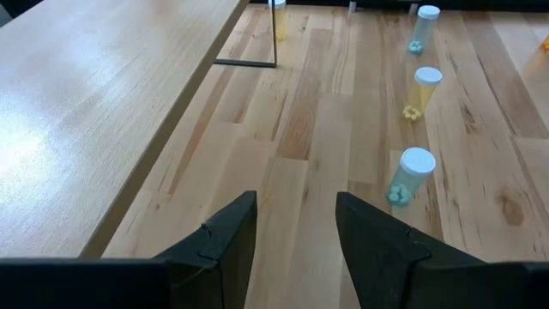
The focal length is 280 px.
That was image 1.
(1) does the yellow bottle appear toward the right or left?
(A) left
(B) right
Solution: B
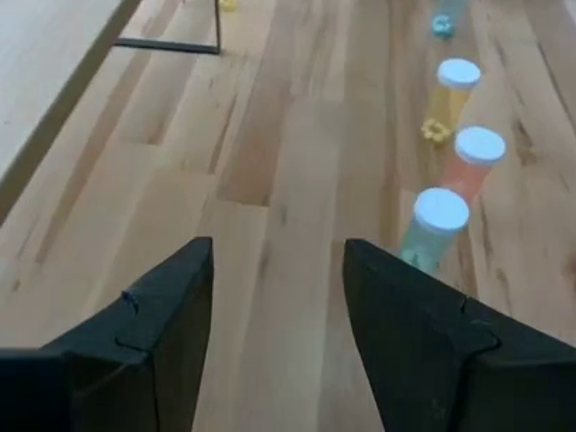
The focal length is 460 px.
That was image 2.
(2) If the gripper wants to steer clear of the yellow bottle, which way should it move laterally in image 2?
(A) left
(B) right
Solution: A
